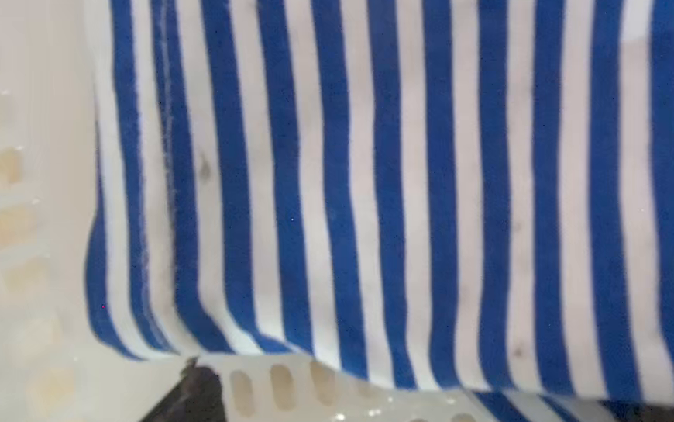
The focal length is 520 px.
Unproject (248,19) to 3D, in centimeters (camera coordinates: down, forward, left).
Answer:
(-3.5, 10.0, 1.7)

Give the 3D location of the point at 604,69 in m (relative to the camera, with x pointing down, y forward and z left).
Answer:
(-0.023, 0.082, -0.047)

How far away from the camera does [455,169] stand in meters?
0.095

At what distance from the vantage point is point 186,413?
0.099 metres

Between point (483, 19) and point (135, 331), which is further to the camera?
point (135, 331)

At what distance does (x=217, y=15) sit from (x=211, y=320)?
0.057 metres

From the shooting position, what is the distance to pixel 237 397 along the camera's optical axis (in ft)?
0.462

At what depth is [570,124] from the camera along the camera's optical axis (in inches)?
3.37

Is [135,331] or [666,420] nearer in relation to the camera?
[666,420]

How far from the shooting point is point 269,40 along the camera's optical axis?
10.0 centimetres

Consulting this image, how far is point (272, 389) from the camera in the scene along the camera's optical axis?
5.43 inches

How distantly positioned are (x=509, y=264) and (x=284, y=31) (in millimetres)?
59

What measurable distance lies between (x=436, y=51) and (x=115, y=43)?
65 mm

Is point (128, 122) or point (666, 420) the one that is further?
point (128, 122)

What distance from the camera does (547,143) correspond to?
3.46 inches

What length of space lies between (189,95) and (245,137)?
0.045 ft

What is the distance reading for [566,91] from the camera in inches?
3.35

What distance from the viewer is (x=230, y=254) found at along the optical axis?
11.3 cm

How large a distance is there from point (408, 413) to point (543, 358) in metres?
0.045

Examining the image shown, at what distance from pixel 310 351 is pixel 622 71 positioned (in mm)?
77

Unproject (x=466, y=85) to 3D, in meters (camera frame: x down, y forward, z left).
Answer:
(-0.022, 0.091, -0.024)
